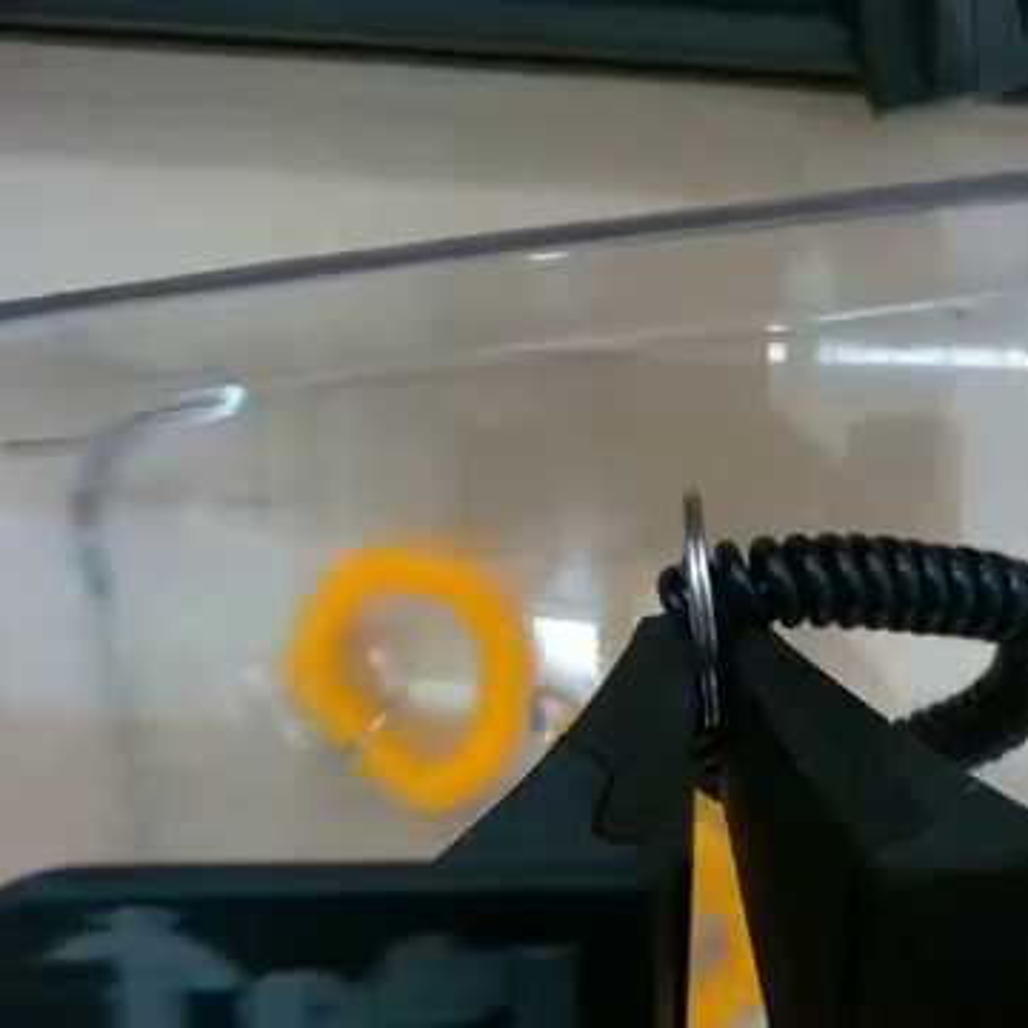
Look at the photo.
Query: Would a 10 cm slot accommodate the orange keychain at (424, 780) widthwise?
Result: Yes.
